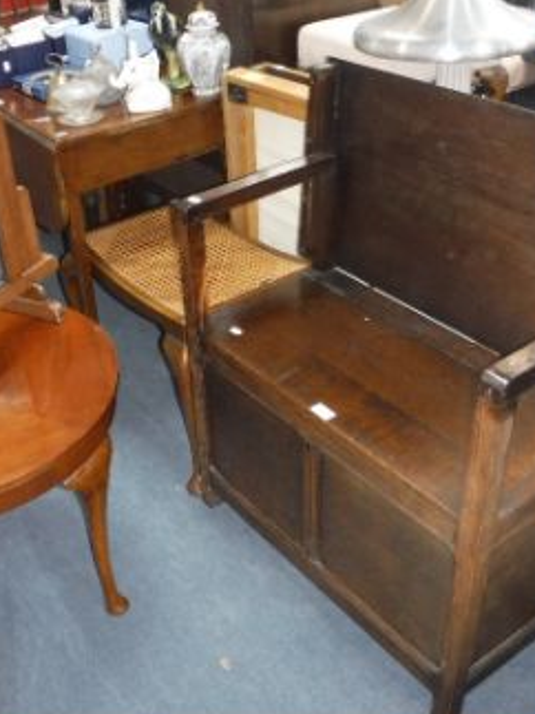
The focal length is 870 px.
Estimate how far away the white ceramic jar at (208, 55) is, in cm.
254.3
